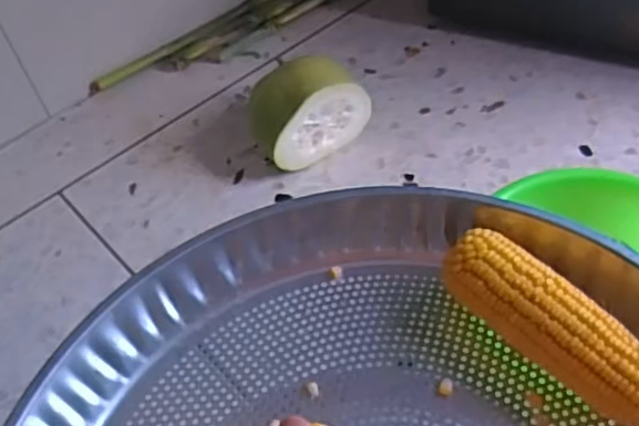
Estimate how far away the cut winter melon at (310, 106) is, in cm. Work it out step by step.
Edges: (260, 149), (361, 85)
Physical size ≈ 19.0 cm
Apparent size = √((361 - 260)² + (149 - 85)²) = 120 px
Focal length ≈ 700 px
Distance from the camera = focal length × physical size / apparent size = 700 × 19.0 / 120 = 110.8 cm
